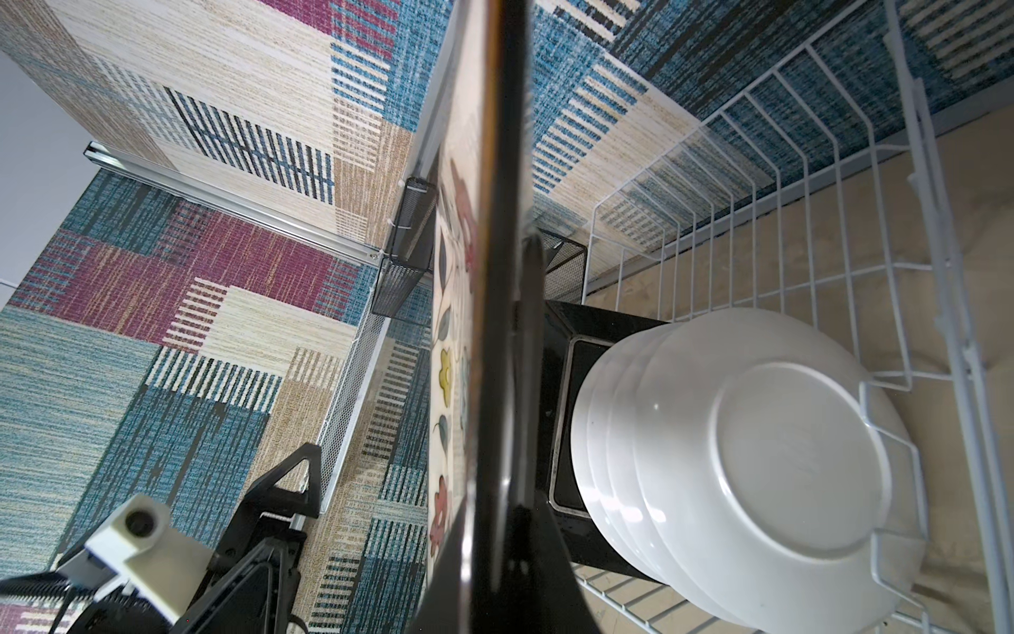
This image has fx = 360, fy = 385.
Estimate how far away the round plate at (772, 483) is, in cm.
23.4
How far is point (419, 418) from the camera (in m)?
0.837
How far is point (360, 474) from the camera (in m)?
0.766
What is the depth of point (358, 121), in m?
0.483
